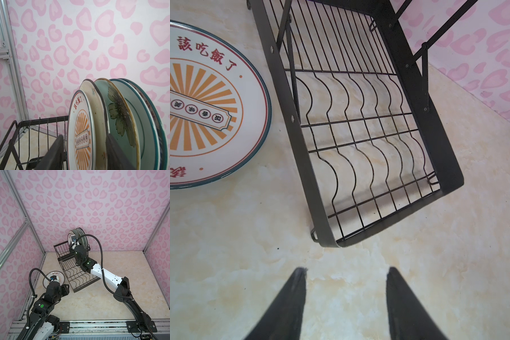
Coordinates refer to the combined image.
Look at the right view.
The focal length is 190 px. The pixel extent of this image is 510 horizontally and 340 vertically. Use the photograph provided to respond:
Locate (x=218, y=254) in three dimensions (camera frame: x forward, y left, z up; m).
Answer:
(0.216, 0.135, -0.087)

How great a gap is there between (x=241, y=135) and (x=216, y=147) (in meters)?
0.032

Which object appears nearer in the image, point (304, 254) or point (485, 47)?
point (304, 254)

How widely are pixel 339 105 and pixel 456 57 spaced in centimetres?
45.7

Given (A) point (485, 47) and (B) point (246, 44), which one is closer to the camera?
(B) point (246, 44)

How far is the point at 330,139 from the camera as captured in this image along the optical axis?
1.026 feet

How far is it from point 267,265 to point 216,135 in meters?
0.164

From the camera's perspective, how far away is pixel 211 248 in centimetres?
21.5

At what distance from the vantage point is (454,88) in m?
0.570

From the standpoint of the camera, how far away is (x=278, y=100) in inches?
11.77

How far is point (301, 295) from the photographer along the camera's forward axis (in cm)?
8.6

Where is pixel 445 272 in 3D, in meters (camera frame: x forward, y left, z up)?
(0.354, -0.201, -0.182)

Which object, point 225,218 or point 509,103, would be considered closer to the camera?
point 225,218

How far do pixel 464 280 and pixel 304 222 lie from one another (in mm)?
343

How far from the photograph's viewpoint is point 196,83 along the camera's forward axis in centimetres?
25.2

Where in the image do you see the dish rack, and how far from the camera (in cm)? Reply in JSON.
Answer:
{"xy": [444, 152], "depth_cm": 36.3}

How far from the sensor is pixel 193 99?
244mm

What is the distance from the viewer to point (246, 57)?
297 mm
